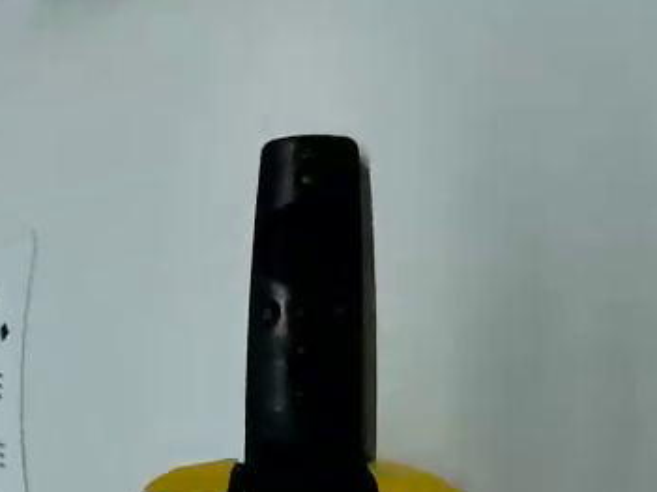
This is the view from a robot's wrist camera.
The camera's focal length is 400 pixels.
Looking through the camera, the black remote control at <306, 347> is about 0.120 meters away.
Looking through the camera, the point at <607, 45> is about 0.152 meters away.
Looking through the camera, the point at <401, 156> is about 0.155 meters away.
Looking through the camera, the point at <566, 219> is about 0.134 meters away.
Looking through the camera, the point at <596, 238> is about 0.129 meters away.
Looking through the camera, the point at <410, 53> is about 0.170 meters away.
